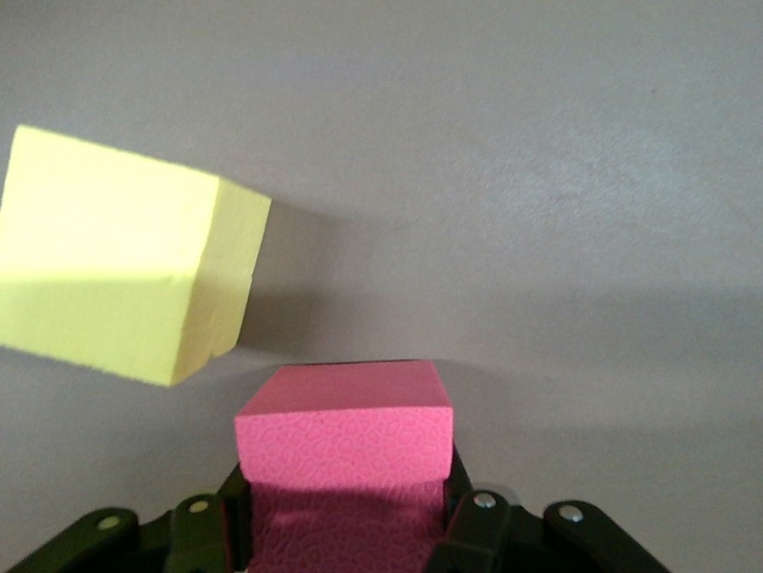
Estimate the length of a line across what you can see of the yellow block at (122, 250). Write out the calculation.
True size ≈ 6.2 cm
Edge pixels: (93, 367), (146, 157)
Size in pixels = √((146 - 93)² + (367 - 157)²) = 217 px
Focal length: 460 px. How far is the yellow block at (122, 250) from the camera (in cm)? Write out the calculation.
Depth = focal length · true size / size in pixels = 460 · 6.2 / 217 = 13.1 cm
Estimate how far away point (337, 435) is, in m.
0.120
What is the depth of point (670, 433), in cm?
19.1
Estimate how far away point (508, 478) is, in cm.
19.3
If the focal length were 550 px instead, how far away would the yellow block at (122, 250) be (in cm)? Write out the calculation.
Depth = focal length · true size / size in pixels = 550 · 6.2 / 217 = 15.7 cm
